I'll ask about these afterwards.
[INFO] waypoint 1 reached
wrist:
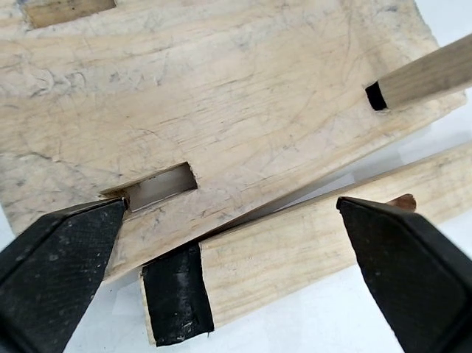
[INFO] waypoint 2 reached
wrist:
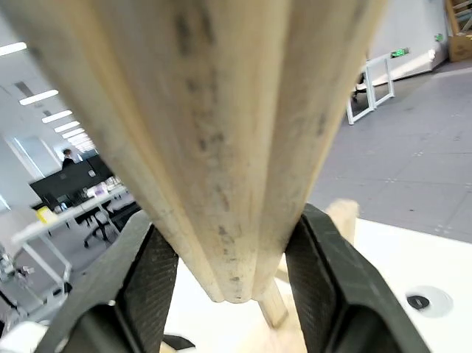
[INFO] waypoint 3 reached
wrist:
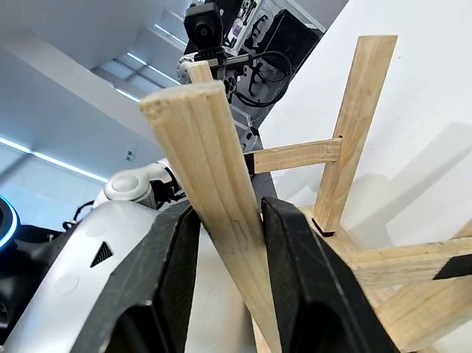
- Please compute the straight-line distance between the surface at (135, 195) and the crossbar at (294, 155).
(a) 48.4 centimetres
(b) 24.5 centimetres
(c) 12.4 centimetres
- (b) 24.5 centimetres
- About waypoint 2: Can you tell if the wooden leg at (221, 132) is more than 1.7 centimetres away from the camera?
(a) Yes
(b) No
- (a) Yes
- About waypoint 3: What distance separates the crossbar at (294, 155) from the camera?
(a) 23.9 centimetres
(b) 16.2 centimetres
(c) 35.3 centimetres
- (a) 23.9 centimetres
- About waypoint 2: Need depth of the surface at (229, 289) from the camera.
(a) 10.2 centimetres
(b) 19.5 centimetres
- (a) 10.2 centimetres
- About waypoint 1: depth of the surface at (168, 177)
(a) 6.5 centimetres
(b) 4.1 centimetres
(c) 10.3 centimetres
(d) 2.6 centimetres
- (c) 10.3 centimetres
